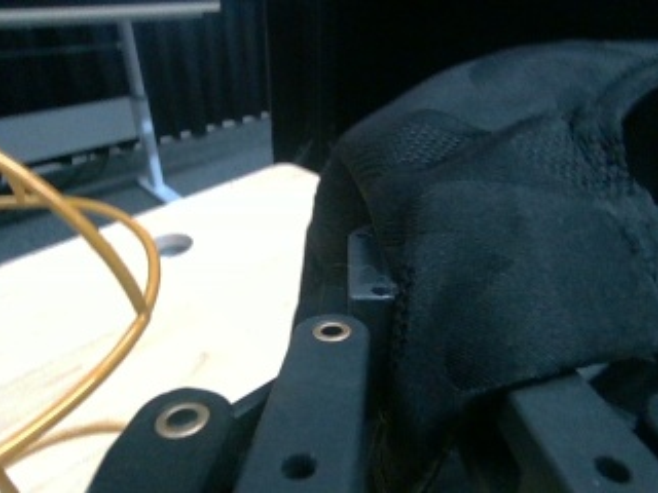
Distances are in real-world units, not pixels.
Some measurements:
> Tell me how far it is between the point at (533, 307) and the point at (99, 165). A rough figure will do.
92 in
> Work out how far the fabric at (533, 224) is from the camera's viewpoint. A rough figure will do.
3 in
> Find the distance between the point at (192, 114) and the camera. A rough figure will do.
93 in
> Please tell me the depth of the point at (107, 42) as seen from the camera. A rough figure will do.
71 in
